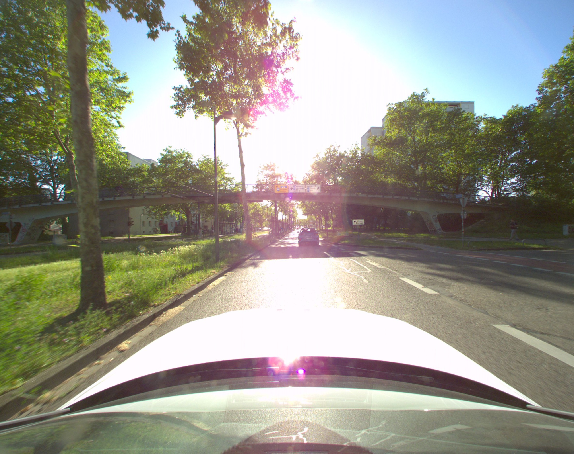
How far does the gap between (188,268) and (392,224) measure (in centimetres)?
4634

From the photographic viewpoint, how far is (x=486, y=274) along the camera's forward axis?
245 inches

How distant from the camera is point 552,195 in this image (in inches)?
966

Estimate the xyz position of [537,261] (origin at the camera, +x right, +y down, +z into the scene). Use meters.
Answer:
(9.54, 1.35, 8.32)

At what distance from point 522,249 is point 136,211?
203ft

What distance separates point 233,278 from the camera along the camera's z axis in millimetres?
6432

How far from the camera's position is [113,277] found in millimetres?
5845

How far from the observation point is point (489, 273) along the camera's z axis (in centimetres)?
643

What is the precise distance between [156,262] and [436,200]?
3063cm

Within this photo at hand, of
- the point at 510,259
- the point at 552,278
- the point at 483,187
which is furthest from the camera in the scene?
the point at 483,187

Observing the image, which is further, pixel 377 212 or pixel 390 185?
pixel 377 212

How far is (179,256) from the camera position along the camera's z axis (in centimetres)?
977

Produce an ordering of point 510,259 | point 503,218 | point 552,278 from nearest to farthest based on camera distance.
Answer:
point 552,278, point 510,259, point 503,218

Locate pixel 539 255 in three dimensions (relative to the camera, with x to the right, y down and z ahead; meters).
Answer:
(11.44, 1.35, 9.90)

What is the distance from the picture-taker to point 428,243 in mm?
16454

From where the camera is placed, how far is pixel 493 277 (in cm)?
592

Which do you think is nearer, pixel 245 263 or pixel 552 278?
pixel 552 278

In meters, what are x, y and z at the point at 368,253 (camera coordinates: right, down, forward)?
(4.20, 1.47, 11.63)

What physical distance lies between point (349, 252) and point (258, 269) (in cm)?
624

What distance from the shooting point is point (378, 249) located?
1300cm

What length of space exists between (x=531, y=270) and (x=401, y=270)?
3.85 meters

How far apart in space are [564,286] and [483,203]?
2934 centimetres

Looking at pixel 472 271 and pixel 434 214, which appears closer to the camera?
pixel 472 271
